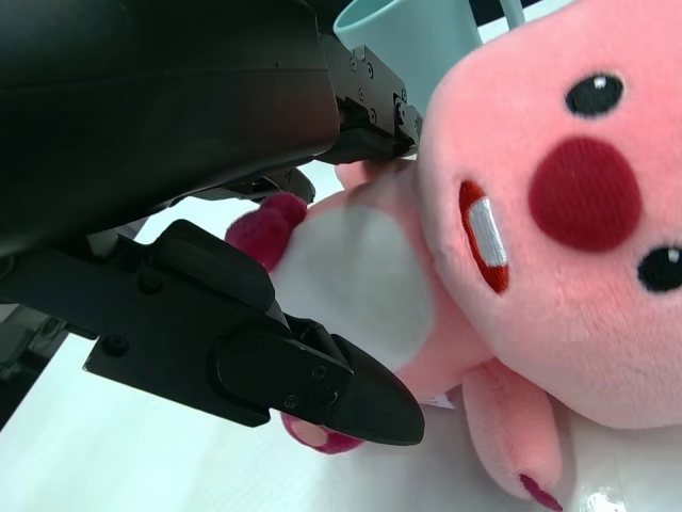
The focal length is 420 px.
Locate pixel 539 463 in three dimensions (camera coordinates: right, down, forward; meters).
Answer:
(0.056, 0.060, 0.122)

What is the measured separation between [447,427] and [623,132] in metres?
0.12

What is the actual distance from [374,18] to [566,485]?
0.825ft

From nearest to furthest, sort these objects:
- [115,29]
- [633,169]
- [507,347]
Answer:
[115,29], [633,169], [507,347]

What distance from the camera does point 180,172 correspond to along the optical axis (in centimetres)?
6.8

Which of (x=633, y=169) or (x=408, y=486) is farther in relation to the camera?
(x=408, y=486)

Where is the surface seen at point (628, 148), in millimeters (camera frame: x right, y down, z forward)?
(57, -22, 85)

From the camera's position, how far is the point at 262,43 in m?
0.08

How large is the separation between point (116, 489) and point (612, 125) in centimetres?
30.2

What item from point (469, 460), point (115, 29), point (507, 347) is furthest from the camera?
point (469, 460)

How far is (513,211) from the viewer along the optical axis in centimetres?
9.8

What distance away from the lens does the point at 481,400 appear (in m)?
0.14

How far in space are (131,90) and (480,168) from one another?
7.5cm

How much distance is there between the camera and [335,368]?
0.10 metres

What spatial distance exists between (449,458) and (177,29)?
0.522ft

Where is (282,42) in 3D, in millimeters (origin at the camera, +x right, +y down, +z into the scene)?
(-12, -41, 81)

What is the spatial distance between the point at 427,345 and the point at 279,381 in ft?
0.19

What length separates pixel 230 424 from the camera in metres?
0.23

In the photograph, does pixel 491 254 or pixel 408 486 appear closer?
pixel 491 254

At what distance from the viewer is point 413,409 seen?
0.11m

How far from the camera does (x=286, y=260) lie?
15.7 centimetres

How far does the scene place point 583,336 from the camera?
9.5 centimetres

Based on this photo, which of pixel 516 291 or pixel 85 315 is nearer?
pixel 85 315
